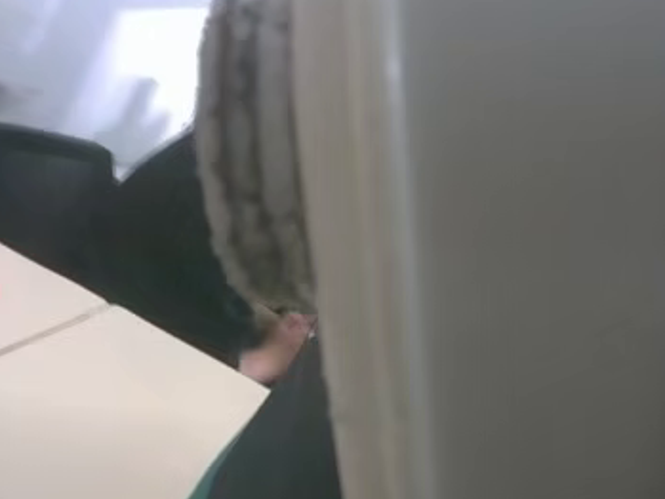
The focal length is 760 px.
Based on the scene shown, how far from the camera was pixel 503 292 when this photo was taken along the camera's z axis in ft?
0.162

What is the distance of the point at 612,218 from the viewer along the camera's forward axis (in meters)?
0.048

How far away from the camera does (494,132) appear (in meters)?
0.047

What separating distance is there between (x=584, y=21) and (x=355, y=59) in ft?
0.048

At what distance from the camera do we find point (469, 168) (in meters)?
0.048

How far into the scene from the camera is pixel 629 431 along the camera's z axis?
51mm

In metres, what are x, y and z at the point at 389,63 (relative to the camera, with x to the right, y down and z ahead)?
(0.004, -0.012, 0.047)

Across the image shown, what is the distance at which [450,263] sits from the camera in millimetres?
49

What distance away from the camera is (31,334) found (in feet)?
1.942

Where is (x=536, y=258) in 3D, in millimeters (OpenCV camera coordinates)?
(14, 1, 49)

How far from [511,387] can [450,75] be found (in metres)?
0.021

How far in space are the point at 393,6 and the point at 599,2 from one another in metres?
0.013

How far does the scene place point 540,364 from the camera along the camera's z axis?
5.0 cm

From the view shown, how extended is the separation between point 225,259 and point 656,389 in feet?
0.108

